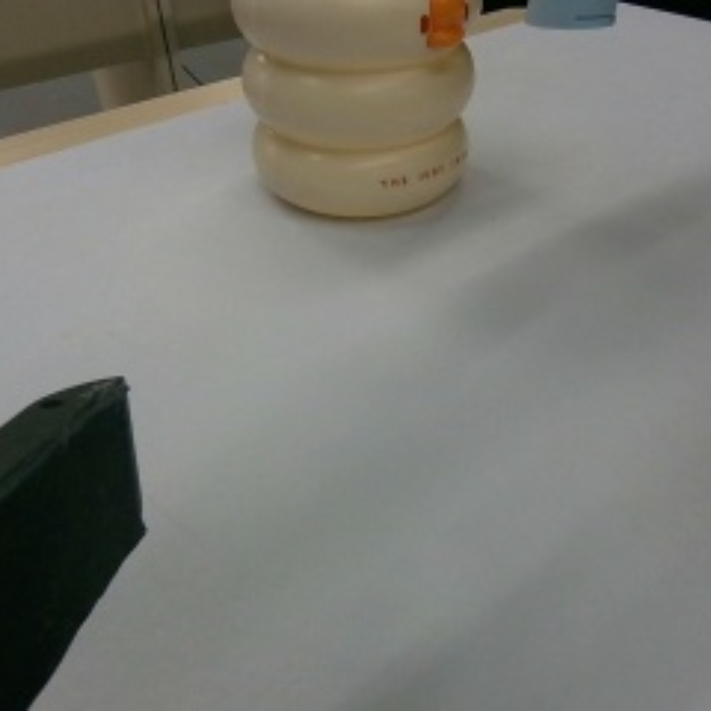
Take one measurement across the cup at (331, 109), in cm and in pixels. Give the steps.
True span ≈ 9.0 cm
Edge pixels: (253, 109), (463, 109)
Span in the image = 463 - 253 = 210 px
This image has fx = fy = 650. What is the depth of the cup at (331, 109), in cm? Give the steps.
Distance from the camera = focal length · true span / span in the image = 650 · 9.0 / 210 = 27.9 cm
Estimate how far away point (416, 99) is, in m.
0.257
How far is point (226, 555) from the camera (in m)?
0.171
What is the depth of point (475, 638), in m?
0.154
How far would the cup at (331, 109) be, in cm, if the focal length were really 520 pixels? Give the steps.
Distance from the camera = focal length · true span / span in the image = 520 · 9.0 / 210 = 22.3 cm
